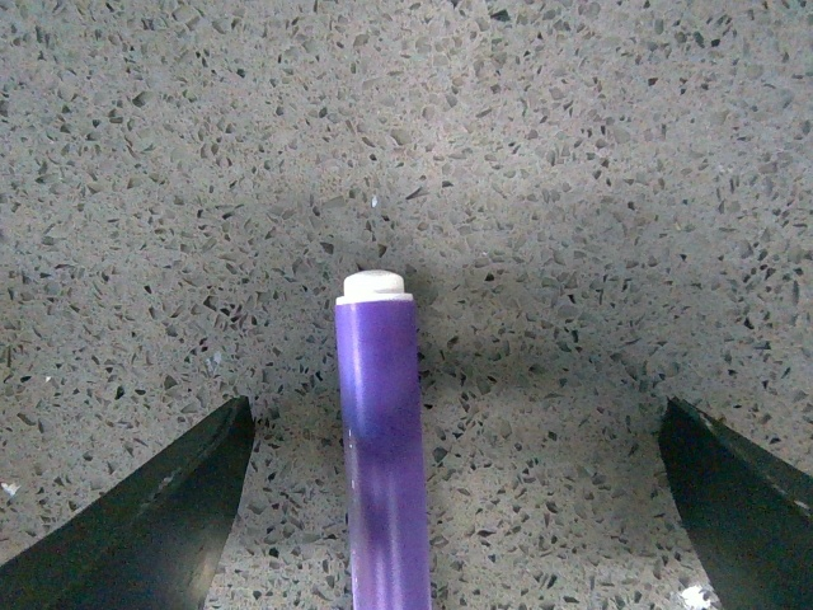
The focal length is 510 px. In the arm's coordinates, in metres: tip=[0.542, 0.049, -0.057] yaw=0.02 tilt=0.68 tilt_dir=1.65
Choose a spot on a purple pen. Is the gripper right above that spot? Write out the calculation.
Purple pen: at (376, 336)
Going straight down, the gripper lands at: (450, 418)
Error right in the image ~ -0.014 m
Error up in the image ~ 0.014 m
Image right, in the arm's axes = (cos(yaw), sin(yaw)) = (cos(0.02), sin(0.02)) = (1.000, 0.020)
Image up, in the arm's axes = (-sin(yaw), cos(yaw)) = (-0.020, 1.000)
Move = error right * image right + error up * image up = -0.014 * (1.000, 0.020) + 0.014 * (-0.020, 1.000) = (-0.014, 0.014) m
Target = tip + move = (0.542, 0.049) + (-0.014, 0.014) = (0.528, 0.063) m
Length of the move = sqrt((-0.014)**2 + 0.014**2) = 0.01980 m
Lined up (within 0.02 m)? 0.01980 < 0.02, so yes
